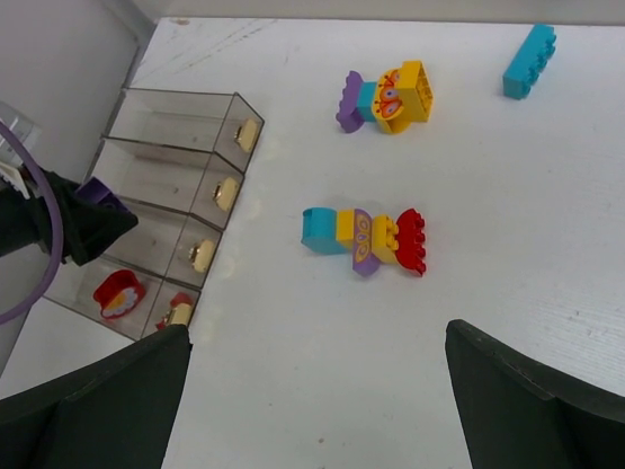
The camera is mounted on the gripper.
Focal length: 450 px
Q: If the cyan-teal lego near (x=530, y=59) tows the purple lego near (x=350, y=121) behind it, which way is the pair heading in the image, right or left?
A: right
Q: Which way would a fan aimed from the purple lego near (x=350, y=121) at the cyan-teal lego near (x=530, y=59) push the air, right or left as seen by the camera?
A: right
